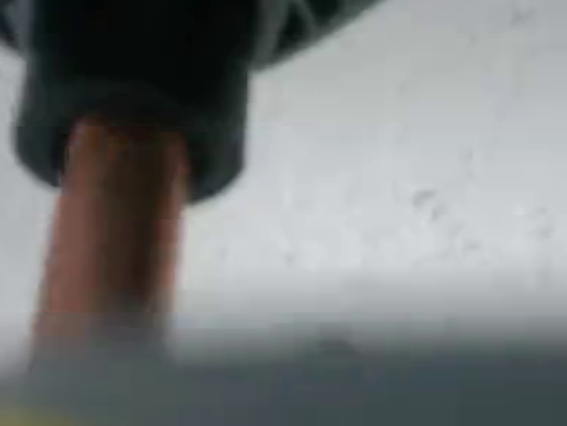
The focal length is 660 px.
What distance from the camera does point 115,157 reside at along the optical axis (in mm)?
58

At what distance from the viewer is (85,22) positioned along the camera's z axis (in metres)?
0.059

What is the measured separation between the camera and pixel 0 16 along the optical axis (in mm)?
69

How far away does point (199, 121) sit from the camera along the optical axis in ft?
0.196

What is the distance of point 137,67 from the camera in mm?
58

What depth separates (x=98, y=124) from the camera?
0.196 ft

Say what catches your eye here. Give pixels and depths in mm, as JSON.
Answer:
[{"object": "black sleeve", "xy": [137, 42], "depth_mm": 58}]

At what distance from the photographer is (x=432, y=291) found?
0.800 ft
